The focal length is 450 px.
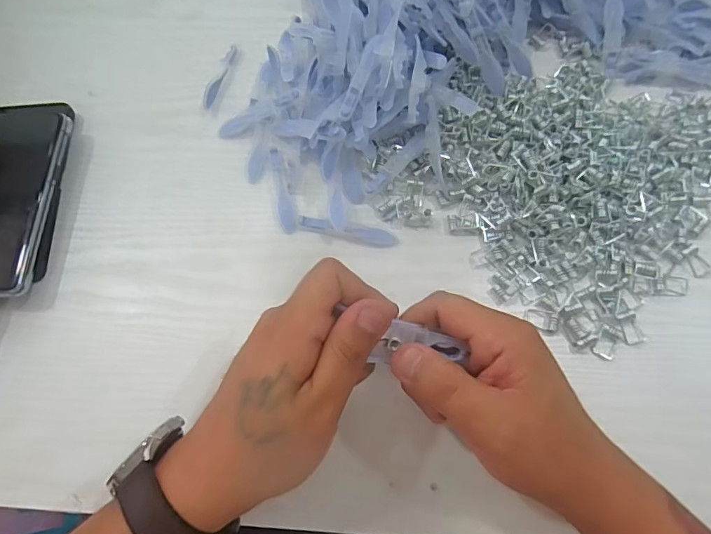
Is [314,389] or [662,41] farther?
[662,41]

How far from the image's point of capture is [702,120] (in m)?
0.382

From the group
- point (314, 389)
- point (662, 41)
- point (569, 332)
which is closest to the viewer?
point (314, 389)

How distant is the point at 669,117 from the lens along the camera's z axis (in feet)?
1.252

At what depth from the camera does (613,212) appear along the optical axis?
1.137 ft

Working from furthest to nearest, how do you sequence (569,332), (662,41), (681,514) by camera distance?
(662,41) > (569,332) > (681,514)

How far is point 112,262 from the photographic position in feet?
1.111

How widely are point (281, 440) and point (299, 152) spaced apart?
233 mm

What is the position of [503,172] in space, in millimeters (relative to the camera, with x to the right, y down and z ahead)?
(115, -74, 355)

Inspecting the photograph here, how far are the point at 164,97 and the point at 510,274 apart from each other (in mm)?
339

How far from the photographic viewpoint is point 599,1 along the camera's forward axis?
0.395m

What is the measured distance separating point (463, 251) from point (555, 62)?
206 millimetres

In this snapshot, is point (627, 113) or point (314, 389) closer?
point (314, 389)

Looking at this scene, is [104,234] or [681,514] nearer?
[681,514]

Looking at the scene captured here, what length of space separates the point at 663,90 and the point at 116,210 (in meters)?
0.475

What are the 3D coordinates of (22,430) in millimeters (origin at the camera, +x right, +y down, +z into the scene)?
(-228, 112, 299)

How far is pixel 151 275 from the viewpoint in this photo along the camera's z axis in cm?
33.5

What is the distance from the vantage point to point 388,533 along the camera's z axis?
0.947 ft

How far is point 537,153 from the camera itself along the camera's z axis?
357mm

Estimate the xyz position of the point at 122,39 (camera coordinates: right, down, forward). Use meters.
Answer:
(-0.233, -0.227, 0.419)

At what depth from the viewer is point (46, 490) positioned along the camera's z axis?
285 mm

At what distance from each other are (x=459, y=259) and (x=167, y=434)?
9.02 inches

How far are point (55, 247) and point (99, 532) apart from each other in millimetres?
216
